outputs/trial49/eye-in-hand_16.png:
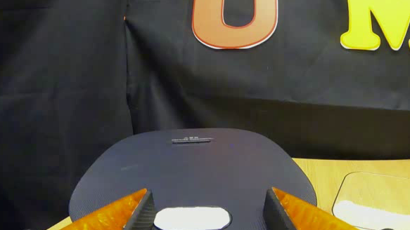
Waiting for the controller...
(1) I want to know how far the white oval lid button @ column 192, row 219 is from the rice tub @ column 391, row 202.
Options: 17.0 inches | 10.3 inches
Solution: 17.0 inches
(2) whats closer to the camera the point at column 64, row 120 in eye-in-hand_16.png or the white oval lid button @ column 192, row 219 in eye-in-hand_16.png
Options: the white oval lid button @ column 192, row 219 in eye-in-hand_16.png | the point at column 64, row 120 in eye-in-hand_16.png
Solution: the white oval lid button @ column 192, row 219 in eye-in-hand_16.png
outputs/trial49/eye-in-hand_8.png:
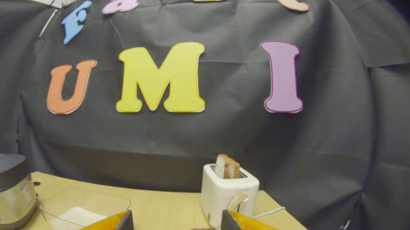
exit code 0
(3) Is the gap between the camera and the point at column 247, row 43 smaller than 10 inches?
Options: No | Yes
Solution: No
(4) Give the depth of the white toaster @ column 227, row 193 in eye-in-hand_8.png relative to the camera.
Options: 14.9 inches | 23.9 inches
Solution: 14.9 inches
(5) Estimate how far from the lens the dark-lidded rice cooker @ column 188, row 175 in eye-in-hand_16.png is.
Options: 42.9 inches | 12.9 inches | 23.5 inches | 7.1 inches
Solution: 7.1 inches
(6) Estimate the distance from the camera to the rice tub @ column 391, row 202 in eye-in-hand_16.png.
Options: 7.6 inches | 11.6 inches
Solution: 11.6 inches
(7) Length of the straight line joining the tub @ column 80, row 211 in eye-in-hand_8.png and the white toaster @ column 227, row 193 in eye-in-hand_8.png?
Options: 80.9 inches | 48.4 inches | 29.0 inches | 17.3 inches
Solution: 17.3 inches
